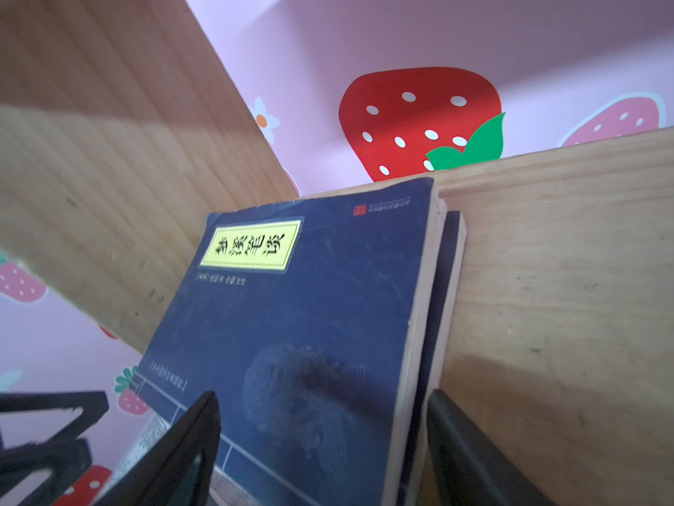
finger alignment to the yellow label located at (244, 246) ... Left 4.9 centimetres, up 0.5 centimetres
the central navy book located at (292, 327) side-to-side offset from the jaws ... Left 1.3 centimetres
depth to the yellow label located at (244, 246) ... 18.5 centimetres
forward gap from the jaw tips along the gripper's axis to the central navy book located at (292, 327) ... 4.1 centimetres
